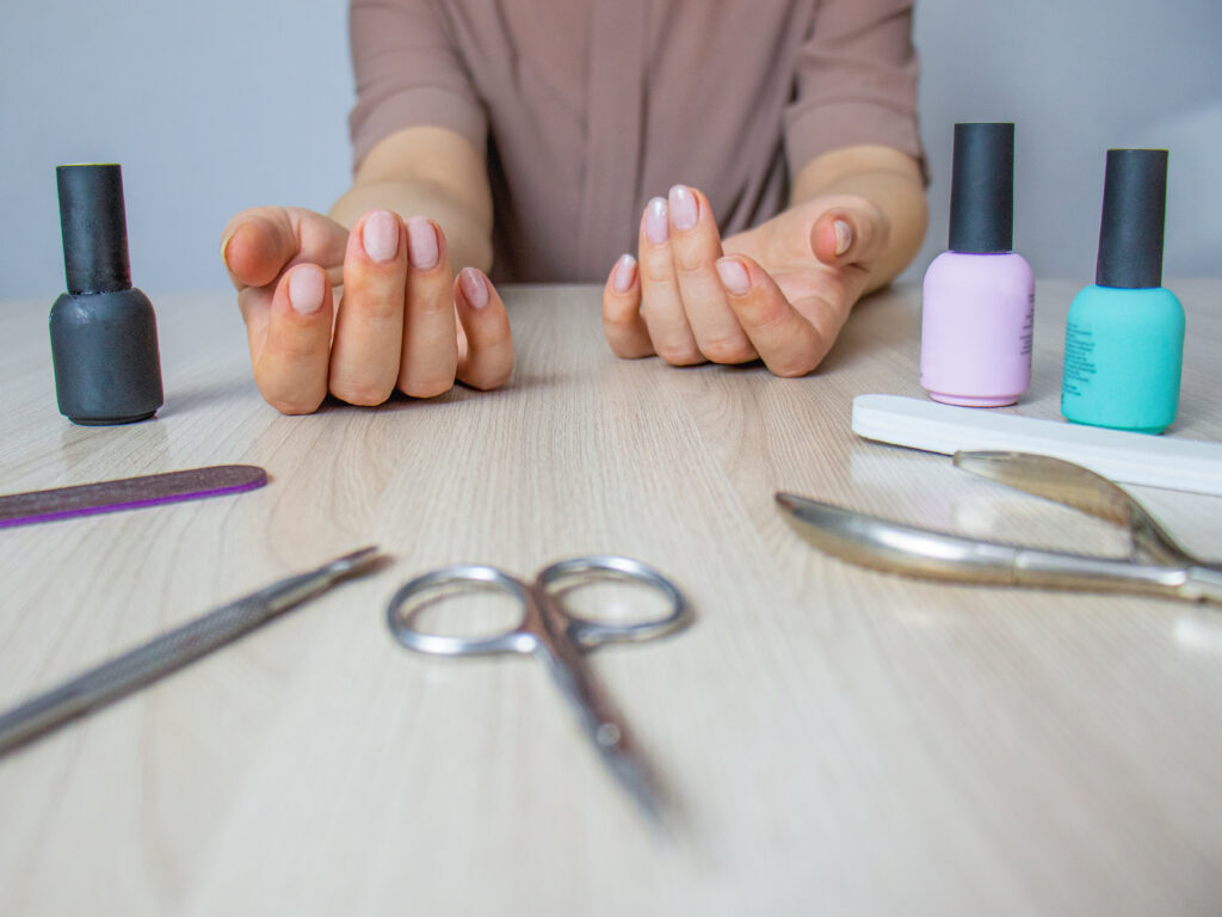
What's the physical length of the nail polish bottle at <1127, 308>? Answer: 70 mm.
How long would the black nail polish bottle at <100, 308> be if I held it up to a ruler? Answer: 68 mm.
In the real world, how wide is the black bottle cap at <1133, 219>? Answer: 15 mm.
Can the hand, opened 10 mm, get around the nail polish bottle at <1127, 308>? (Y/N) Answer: N.
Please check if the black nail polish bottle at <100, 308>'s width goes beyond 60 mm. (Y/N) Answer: N.
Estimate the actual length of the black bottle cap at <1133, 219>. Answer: 35 mm.
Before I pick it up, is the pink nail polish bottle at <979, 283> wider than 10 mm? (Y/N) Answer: Y.
